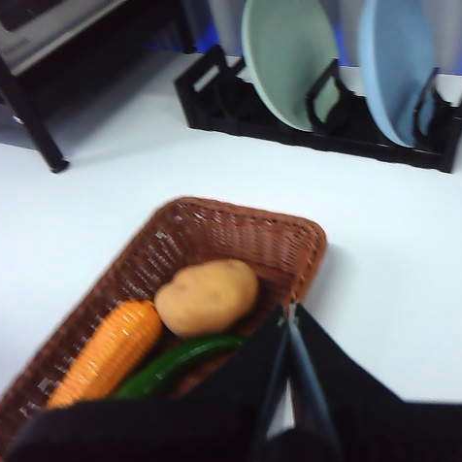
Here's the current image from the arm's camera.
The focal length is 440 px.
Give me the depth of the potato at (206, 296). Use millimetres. 375mm.
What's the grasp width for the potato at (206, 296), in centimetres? 6.3cm.
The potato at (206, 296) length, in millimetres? 92mm.
